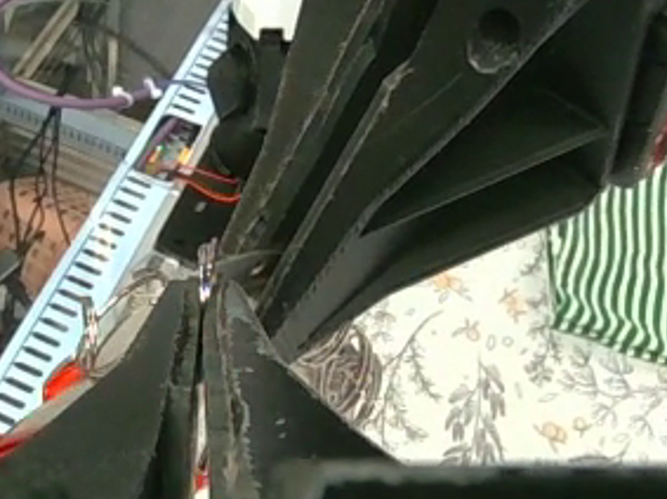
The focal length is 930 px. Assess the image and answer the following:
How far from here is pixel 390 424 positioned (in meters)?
0.560

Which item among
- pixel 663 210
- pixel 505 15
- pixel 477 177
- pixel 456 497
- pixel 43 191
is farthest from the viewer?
pixel 663 210

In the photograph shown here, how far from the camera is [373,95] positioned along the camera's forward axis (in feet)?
0.513

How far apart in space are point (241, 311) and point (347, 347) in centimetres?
44.7

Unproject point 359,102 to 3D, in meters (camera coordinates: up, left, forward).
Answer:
(0.025, -0.004, 0.157)

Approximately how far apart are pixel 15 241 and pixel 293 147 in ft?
1.473

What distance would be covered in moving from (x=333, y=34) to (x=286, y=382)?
73mm

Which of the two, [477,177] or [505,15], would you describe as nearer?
[505,15]

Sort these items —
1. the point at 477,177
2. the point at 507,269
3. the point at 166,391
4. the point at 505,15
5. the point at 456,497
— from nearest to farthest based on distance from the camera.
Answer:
the point at 456,497, the point at 166,391, the point at 505,15, the point at 477,177, the point at 507,269

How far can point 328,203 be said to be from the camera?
0.525 ft

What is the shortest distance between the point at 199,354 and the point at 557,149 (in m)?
0.085

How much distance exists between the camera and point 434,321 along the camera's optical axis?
0.607m

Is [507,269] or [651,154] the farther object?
[507,269]

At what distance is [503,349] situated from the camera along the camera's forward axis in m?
0.605

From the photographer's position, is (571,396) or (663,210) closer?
(571,396)

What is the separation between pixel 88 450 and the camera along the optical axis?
81 mm

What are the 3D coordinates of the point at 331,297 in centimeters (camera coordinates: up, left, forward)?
(-0.9, 0.1, 17.5)

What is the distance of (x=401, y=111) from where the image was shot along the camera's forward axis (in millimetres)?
150

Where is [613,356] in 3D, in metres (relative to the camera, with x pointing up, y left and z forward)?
(-0.067, -0.176, 0.622)

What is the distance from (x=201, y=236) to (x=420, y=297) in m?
0.147

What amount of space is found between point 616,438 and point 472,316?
0.110 m

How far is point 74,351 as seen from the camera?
53.5cm

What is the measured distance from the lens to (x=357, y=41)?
0.152 m
